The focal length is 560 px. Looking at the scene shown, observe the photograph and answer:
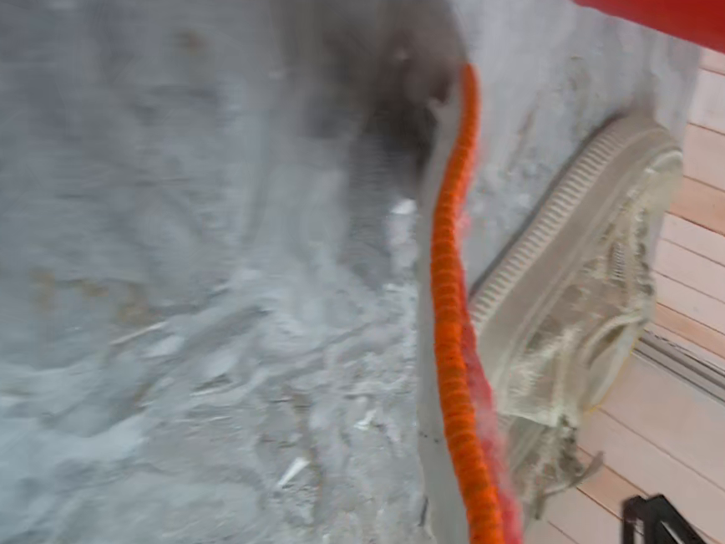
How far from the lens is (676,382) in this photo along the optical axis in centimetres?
80.7

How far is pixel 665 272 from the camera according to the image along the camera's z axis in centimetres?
73.8

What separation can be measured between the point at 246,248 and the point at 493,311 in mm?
171

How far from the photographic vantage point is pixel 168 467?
0.22 m

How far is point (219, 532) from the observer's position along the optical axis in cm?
25.9

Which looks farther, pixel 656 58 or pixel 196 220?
pixel 656 58

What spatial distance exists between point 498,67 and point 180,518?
225 millimetres

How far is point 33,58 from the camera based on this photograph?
0.477 ft

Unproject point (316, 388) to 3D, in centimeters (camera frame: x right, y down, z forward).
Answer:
(-1.8, 5.1, 26.6)

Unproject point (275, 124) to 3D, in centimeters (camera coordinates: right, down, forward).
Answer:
(-2.5, -4.3, 19.3)

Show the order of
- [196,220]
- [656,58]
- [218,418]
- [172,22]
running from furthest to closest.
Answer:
[656,58] → [218,418] → [196,220] → [172,22]

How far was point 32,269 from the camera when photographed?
0.16m

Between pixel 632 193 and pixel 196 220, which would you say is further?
pixel 632 193

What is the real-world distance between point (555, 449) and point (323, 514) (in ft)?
0.70

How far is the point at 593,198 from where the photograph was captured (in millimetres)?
347

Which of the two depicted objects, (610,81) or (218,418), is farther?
(610,81)

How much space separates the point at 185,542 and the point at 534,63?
0.853 feet

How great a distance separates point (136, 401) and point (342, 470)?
0.474ft

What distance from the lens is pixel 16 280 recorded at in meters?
0.16

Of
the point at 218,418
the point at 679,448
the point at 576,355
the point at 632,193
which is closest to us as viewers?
the point at 218,418

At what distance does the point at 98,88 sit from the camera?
6.13 inches

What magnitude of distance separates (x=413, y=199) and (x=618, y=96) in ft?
0.70

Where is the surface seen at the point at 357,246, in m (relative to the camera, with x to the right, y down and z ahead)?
(0.000, -0.009, 0.245)
